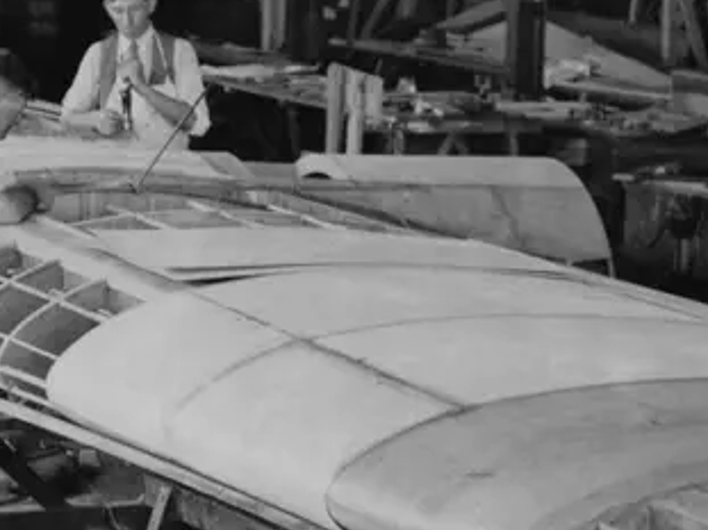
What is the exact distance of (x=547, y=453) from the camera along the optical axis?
469cm

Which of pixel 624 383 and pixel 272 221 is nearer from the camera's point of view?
pixel 624 383

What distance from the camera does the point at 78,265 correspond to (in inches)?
265

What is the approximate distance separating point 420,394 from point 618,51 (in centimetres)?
1341

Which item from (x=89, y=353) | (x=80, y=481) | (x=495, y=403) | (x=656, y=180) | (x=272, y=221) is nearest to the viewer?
(x=495, y=403)

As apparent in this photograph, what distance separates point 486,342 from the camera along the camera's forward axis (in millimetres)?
5585

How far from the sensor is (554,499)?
4.45 meters

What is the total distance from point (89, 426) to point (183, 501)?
0.97ft

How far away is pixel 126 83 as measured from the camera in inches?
383

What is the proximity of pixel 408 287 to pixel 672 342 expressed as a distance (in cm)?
84

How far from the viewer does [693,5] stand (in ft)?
58.1

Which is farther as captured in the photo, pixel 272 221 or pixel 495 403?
pixel 272 221

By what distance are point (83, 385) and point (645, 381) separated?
1.37 metres

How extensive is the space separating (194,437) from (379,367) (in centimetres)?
43

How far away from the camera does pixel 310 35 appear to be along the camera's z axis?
2021 centimetres

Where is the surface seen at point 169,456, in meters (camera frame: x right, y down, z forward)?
(-0.41, 0.42, 5.46)

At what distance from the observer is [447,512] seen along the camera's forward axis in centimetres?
453

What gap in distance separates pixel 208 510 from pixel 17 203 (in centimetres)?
185

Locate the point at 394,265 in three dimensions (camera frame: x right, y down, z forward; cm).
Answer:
(11, 0, 665)

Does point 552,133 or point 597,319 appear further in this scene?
point 552,133

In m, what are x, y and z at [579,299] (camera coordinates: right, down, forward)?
(0.57, 0.09, 6.28)

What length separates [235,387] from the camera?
5445 mm

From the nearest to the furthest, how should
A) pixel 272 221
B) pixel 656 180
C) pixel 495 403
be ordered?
pixel 495 403 < pixel 272 221 < pixel 656 180
